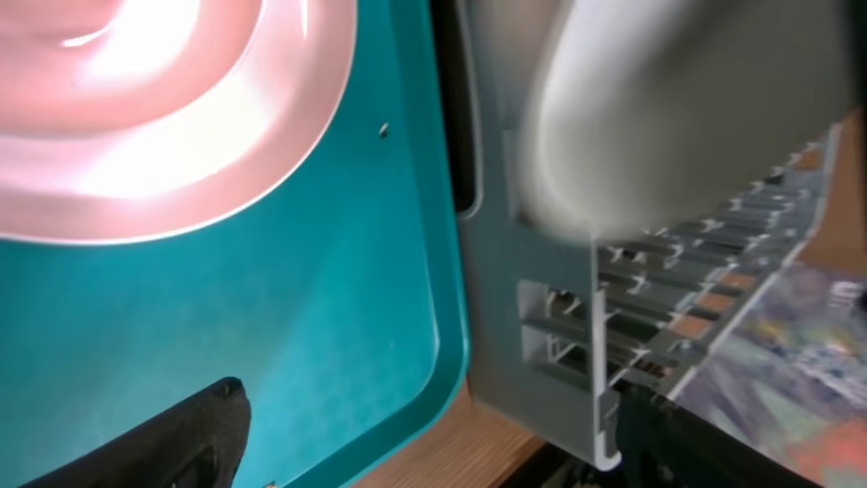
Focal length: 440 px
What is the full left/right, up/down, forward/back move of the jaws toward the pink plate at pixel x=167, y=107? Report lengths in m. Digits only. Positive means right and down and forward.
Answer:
[-0.102, -0.046, 0.102]
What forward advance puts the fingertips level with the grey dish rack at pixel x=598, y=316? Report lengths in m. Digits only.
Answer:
0.119
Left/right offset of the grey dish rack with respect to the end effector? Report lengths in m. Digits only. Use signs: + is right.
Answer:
0.086
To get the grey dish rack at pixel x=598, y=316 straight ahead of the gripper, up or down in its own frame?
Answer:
down
